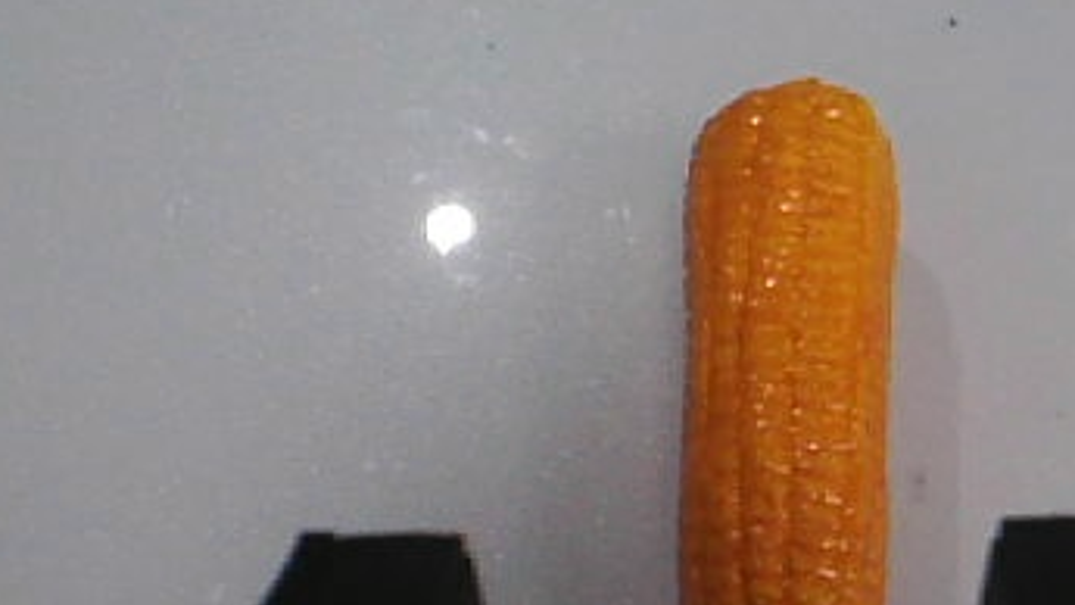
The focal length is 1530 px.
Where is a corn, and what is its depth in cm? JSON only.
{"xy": [793, 210], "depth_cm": 28.5}
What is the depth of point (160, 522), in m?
0.321
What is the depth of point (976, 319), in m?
0.330
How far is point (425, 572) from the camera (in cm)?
10.5
